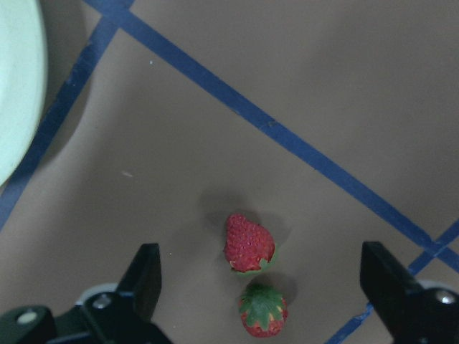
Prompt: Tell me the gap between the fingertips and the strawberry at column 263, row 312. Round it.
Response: About 6 centimetres

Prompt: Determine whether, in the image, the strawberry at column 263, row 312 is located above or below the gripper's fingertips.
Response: Below

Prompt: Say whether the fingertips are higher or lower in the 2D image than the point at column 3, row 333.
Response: Higher

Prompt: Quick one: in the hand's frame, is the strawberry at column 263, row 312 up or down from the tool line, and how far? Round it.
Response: Down: 5 centimetres

